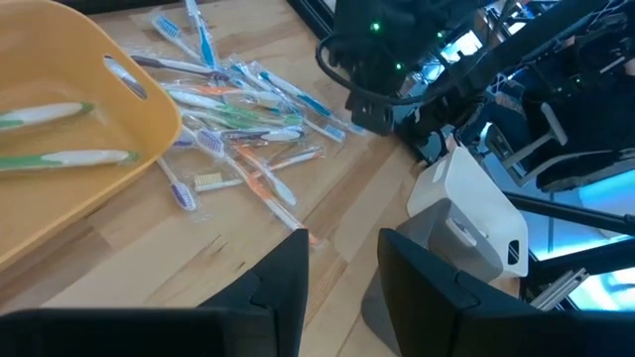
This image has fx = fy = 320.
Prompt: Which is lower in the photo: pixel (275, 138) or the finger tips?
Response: the finger tips

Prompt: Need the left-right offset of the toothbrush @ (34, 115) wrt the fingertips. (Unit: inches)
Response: left: 9.3 in

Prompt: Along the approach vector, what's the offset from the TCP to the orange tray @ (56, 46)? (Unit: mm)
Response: approx. 181 mm

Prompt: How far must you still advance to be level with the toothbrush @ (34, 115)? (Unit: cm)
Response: approx. 15.6 cm

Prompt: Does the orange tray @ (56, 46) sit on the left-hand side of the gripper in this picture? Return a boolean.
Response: true

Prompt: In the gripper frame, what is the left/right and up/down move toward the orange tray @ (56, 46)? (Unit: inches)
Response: left: 8.8 in / up: 2.8 in

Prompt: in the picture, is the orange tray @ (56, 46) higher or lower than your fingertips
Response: higher

